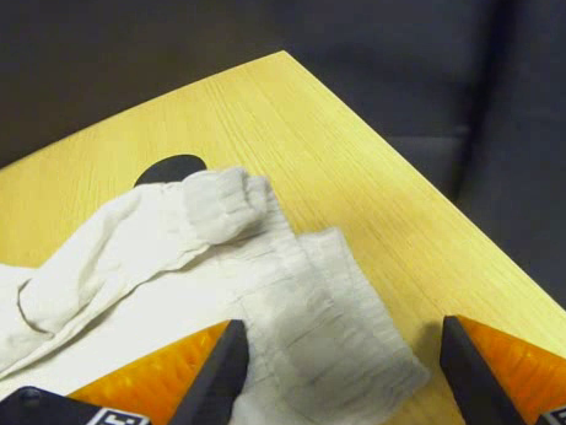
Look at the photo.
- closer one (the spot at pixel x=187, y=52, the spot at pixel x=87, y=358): the spot at pixel x=87, y=358
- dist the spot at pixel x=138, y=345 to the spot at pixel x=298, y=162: 0.154 m
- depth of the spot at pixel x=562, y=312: 0.138 m
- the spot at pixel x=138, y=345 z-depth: 0.162 m
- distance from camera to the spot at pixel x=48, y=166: 0.313 m
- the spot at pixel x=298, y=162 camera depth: 0.244 m
